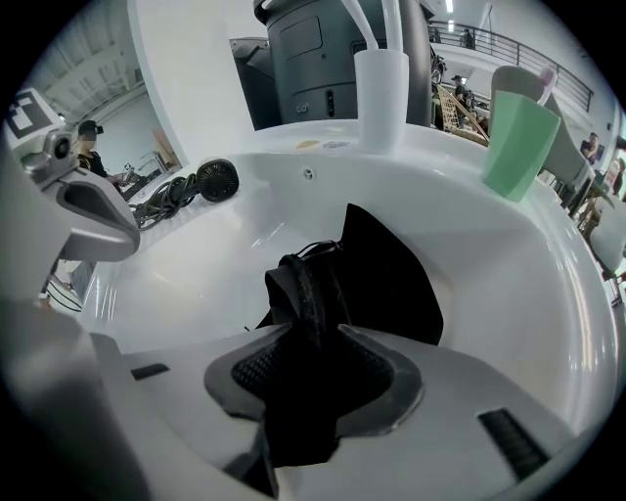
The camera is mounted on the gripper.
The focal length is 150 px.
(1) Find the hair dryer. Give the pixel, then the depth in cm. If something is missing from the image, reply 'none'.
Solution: (217,181), 20.4 cm
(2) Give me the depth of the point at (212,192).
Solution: 20.8 cm.
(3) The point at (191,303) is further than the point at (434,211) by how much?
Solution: By about 6.6 cm.
